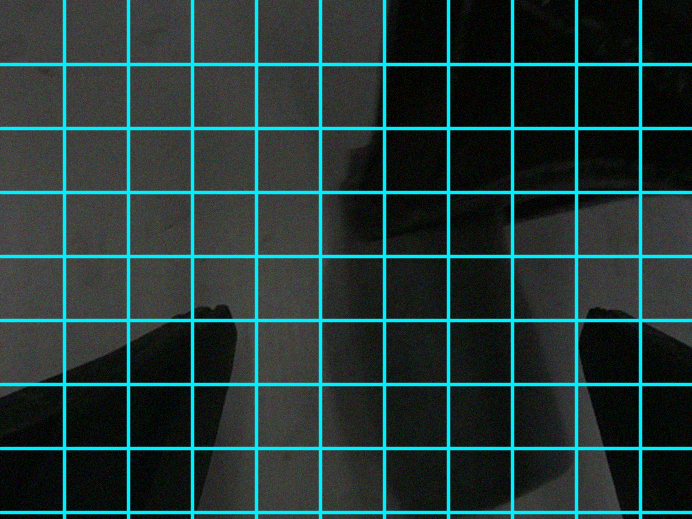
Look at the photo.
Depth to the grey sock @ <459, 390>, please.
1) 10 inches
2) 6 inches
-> 2) 6 inches
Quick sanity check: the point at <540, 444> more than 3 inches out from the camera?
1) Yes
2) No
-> 1) Yes
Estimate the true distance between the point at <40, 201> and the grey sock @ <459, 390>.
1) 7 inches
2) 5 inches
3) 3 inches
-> 2) 5 inches
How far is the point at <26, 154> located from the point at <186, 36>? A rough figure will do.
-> 2 inches
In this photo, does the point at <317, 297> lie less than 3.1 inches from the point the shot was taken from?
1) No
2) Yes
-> 1) No
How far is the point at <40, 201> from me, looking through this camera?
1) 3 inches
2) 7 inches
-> 2) 7 inches
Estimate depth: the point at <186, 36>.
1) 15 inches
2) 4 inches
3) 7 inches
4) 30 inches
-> 3) 7 inches
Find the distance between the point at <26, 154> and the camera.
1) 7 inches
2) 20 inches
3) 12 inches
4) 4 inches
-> 1) 7 inches
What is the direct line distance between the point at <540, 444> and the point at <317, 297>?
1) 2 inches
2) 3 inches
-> 2) 3 inches
